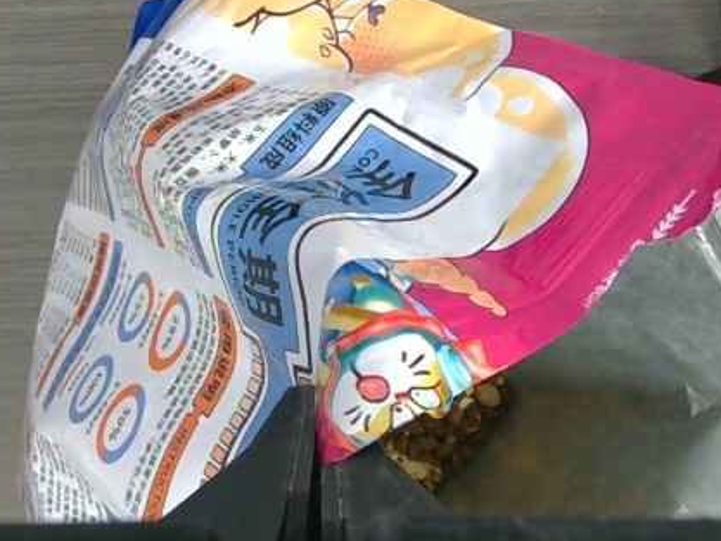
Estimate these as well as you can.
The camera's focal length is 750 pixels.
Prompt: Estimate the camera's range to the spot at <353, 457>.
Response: 10.4 cm

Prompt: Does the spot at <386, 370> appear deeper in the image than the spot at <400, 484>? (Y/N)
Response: Y

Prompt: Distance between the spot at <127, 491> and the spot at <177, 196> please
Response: 7.2 cm

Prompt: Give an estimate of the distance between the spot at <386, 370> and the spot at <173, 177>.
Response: 9.0 cm

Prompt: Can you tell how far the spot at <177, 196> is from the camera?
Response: 18.3 cm

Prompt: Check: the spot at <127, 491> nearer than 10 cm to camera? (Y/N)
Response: N

